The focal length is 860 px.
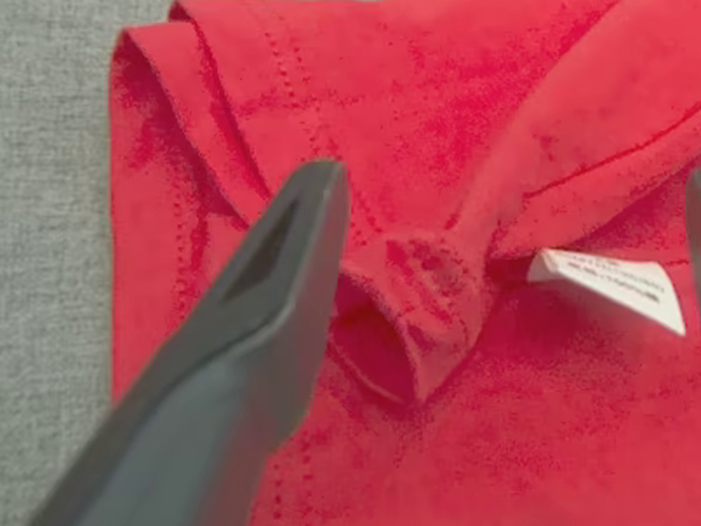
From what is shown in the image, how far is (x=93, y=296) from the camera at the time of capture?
166 mm

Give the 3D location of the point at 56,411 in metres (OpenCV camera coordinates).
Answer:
(-0.049, 0.024, 0.157)

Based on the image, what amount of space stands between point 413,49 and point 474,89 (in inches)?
0.64

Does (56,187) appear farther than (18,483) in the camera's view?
Yes

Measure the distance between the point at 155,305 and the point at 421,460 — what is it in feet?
0.18

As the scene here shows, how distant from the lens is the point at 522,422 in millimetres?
156

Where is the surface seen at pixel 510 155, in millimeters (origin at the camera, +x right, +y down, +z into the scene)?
(28, -19, 147)

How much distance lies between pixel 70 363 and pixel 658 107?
122 millimetres

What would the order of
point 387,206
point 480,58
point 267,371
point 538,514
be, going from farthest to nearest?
point 480,58 > point 387,206 > point 538,514 > point 267,371

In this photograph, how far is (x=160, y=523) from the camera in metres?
0.07

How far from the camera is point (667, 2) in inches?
6.87

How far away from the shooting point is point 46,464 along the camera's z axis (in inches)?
6.02

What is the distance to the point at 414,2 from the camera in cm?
19.3

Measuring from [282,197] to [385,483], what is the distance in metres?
0.07

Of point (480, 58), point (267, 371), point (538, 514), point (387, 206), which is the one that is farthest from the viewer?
point (480, 58)

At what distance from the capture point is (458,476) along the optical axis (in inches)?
5.93

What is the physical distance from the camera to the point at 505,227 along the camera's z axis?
0.481ft

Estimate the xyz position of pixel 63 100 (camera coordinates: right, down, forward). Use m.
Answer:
(-0.060, -0.035, 0.186)

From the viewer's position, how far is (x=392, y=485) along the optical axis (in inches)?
5.87

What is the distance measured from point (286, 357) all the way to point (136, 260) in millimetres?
90

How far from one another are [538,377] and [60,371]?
8.5 centimetres

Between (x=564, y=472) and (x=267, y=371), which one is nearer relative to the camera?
(x=267, y=371)

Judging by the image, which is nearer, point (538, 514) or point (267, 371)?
point (267, 371)
